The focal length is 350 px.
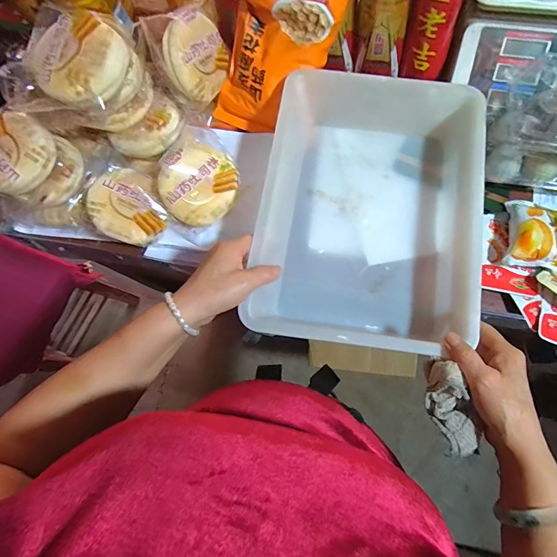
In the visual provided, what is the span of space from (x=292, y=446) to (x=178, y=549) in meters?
0.08

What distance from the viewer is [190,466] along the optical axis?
0.678 feet

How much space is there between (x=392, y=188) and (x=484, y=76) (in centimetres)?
20.8

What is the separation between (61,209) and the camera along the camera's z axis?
0.52m

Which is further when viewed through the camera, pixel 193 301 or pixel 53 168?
pixel 53 168

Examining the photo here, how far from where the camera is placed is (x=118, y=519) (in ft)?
0.59

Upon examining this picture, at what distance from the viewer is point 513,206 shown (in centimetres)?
43.1

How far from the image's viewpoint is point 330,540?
18.0 centimetres

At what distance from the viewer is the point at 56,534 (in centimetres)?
17.9

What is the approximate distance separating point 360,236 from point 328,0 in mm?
285

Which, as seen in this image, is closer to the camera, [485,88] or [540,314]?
[540,314]

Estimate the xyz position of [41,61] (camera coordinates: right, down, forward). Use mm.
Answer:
(-243, -228, 412)

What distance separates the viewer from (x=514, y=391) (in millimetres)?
287

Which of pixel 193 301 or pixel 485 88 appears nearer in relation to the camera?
pixel 193 301

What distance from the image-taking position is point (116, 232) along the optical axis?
477 millimetres

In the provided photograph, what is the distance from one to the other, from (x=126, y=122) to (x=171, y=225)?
136 mm

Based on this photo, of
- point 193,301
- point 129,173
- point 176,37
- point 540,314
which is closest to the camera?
point 193,301

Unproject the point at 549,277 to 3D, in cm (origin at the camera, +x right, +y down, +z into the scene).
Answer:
(33.9, -0.2, 39.6)

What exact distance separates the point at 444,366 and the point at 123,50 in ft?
1.55

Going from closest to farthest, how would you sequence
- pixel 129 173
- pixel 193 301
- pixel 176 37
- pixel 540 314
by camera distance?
pixel 193 301
pixel 540 314
pixel 176 37
pixel 129 173

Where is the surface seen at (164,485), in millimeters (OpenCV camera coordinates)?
(-58, 110, 197)

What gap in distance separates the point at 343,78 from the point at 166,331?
1.228 ft

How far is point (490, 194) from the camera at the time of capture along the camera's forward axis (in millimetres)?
454
